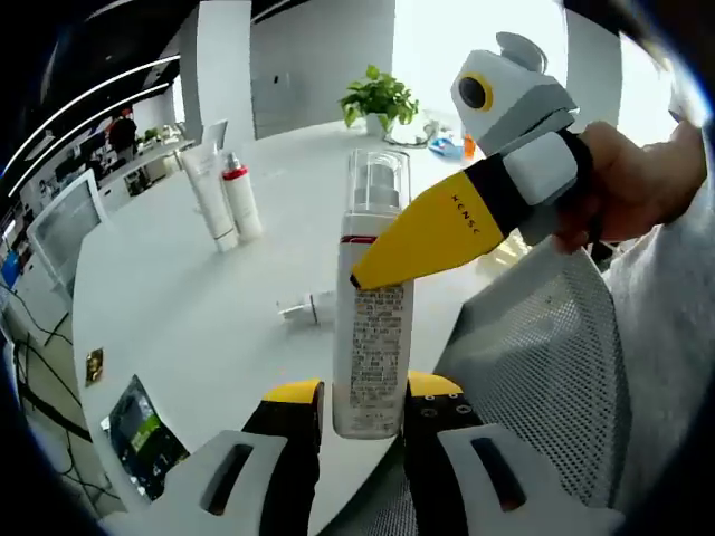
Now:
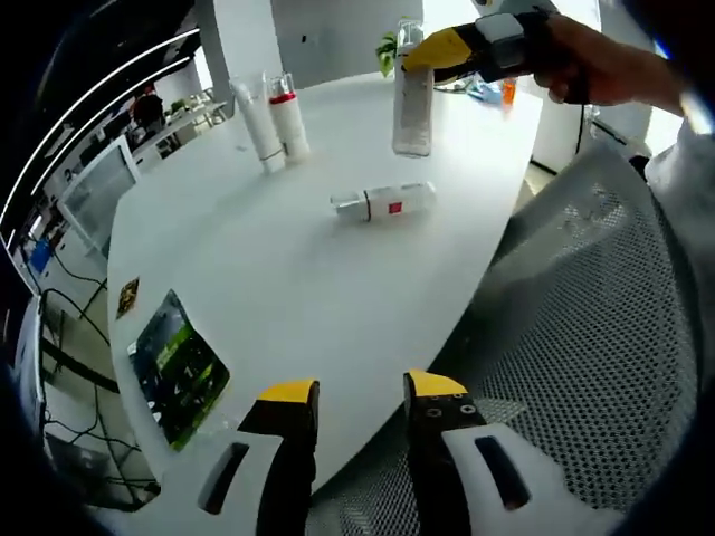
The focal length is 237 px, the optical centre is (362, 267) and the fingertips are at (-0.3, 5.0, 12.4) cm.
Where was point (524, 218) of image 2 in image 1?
[477, 305]
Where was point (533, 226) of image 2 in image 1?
[485, 314]
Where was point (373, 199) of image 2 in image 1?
[318, 305]
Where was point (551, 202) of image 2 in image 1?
[504, 292]
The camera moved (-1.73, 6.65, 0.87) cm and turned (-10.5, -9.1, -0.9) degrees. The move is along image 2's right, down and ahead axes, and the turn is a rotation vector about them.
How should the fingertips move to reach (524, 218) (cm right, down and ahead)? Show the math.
Same point in image 1: (477, 305)
Lens distortion: too large to triangulate
Estimated depth ≈ 24.6 cm
Right of the camera ≈ 20.7 cm
Down from the camera ≈ -6.3 cm
Offset = (right, down, depth) - fingertips = (20.7, -6.3, 24.6) - (-0.3, 5.0, 12.4) = (21.0, -11.3, 12.2) cm
Between the fingers? no
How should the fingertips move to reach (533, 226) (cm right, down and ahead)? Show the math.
Same point in image 1: (485, 314)
Lens distortion: too large to triangulate
Estimated depth ≈ 22.8 cm
Right of the camera ≈ 20.6 cm
Down from the camera ≈ -5.0 cm
Offset = (right, down, depth) - fingertips = (20.6, -5.0, 22.8) - (-0.3, 5.0, 12.4) = (20.9, -10.0, 10.4) cm
Between the fingers? no
